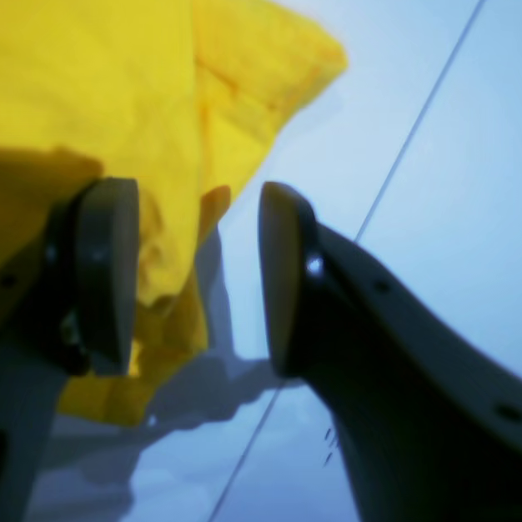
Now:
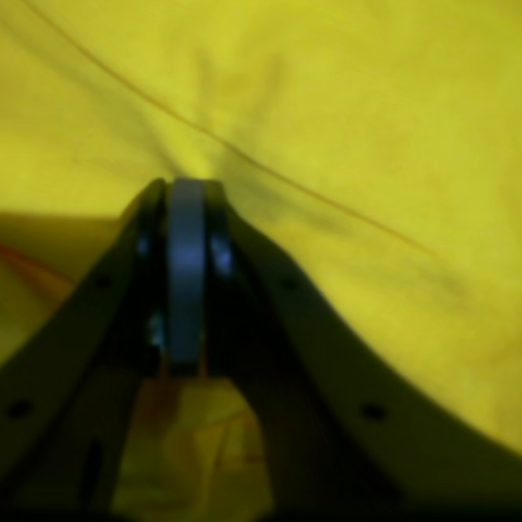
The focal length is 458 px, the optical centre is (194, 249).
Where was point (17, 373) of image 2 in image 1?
on the gripper
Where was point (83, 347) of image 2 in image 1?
on the gripper
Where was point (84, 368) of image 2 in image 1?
on the gripper
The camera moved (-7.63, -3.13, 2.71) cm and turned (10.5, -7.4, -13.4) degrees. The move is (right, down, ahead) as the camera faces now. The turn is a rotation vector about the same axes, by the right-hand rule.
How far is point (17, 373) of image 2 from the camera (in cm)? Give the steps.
Same point in image 1: it moves with the camera, so can't triangulate
Depth ≈ 6.3 cm
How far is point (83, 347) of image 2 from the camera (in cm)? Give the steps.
Same point in image 1: it moves with the camera, so can't triangulate
Depth ≈ 6.8 cm
